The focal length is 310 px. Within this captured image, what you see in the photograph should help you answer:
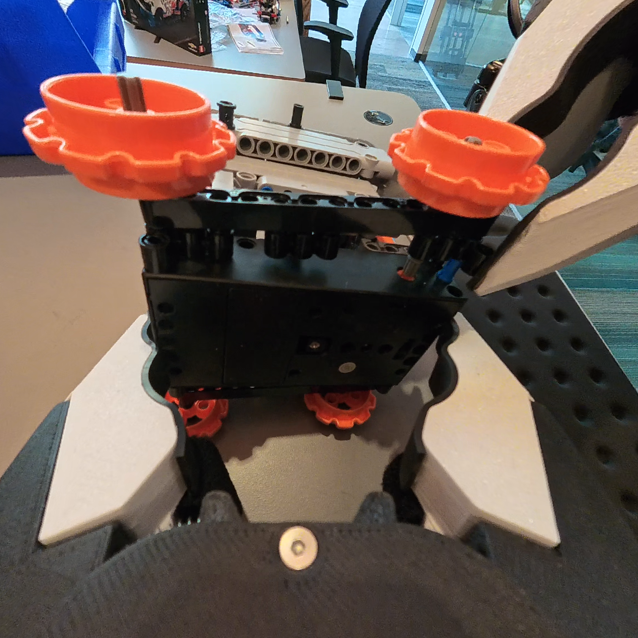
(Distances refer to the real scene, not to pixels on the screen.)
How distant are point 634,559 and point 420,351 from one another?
0.262 ft

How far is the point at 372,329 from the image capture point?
0.363ft

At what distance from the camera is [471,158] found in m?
0.07

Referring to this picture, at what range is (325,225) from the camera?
0.09 metres

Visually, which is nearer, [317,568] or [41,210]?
[317,568]

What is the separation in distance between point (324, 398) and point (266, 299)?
0.244ft

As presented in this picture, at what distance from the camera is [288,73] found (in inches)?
49.83

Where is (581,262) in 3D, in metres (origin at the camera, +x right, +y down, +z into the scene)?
(1.576, -0.328, 1.977)

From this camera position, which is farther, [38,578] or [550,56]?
[550,56]

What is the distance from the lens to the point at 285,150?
0.13 meters

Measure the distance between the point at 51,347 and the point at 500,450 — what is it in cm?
21.4

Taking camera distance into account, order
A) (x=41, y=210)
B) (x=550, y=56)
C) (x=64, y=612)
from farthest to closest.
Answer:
(x=41, y=210) → (x=550, y=56) → (x=64, y=612)

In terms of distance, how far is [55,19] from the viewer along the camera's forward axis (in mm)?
190

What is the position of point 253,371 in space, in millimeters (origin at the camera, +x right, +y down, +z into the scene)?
(-26, 21, 117)

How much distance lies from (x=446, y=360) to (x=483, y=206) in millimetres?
45

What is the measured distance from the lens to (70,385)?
15.4cm

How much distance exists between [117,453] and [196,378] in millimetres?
50

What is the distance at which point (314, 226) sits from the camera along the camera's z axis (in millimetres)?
88

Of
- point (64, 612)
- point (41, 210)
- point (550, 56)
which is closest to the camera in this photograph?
point (64, 612)

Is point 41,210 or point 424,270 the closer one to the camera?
point 424,270

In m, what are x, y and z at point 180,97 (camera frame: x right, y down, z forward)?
(-0.032, -0.051, 0.072)

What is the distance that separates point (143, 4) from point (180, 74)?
1334mm

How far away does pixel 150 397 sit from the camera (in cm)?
7.9
